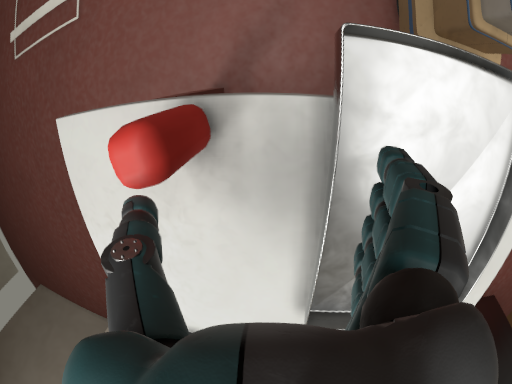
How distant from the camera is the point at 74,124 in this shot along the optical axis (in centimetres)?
32.1

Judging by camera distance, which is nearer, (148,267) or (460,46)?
(148,267)

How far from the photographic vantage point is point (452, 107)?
8.59 inches

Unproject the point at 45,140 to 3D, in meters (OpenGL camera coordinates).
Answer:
(-1.724, 0.422, -1.396)

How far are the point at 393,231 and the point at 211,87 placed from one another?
45.79 inches

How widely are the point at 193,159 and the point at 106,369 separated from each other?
299 millimetres

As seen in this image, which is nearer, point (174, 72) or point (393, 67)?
point (393, 67)

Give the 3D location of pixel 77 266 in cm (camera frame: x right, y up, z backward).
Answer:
(-201.9, -84.3, -209.4)

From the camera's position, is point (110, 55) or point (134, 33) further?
point (110, 55)

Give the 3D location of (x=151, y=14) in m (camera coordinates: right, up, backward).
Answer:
(-0.543, 0.922, -0.921)

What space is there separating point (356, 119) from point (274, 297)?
1.098 ft

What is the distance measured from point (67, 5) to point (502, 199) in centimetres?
218.6

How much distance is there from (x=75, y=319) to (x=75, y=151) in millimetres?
3668

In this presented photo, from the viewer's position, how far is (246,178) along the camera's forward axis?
0.316 meters

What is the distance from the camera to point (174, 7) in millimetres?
897

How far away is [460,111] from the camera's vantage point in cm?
21.7

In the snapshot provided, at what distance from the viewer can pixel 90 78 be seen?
3.681 ft

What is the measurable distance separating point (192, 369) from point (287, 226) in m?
0.321

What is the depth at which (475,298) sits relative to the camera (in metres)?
0.354

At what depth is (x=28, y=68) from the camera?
1.123m

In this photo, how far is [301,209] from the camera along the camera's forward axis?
32.3 cm

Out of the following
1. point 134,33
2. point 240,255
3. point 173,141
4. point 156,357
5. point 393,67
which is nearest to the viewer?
point 156,357

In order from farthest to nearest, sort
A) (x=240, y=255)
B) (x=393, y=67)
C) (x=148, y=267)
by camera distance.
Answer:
(x=240, y=255) > (x=393, y=67) > (x=148, y=267)
